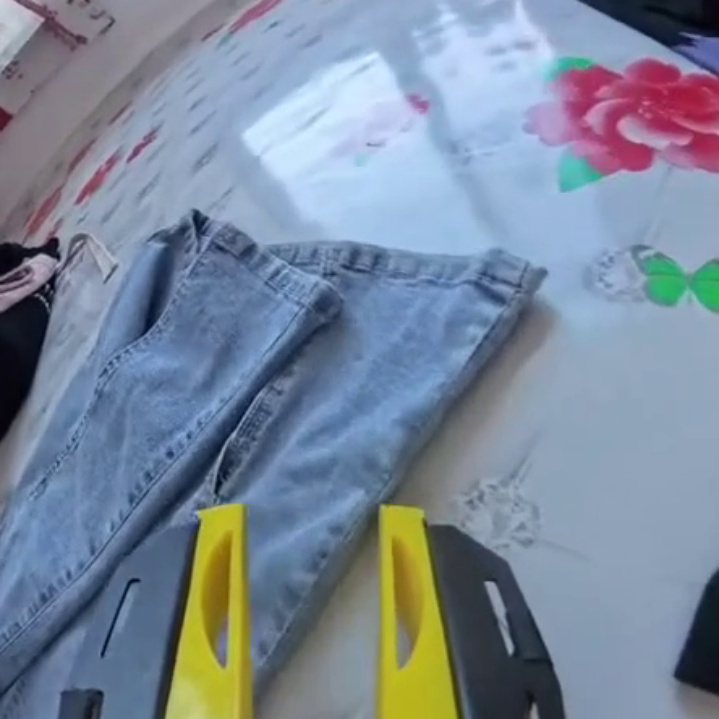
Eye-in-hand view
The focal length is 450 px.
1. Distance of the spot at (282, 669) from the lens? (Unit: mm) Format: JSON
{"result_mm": 151}
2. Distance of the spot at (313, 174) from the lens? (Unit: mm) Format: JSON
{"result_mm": 341}
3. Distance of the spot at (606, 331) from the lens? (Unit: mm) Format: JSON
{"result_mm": 172}
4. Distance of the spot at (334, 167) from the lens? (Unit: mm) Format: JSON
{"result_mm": 331}
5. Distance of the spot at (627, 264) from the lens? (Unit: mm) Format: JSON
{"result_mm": 184}
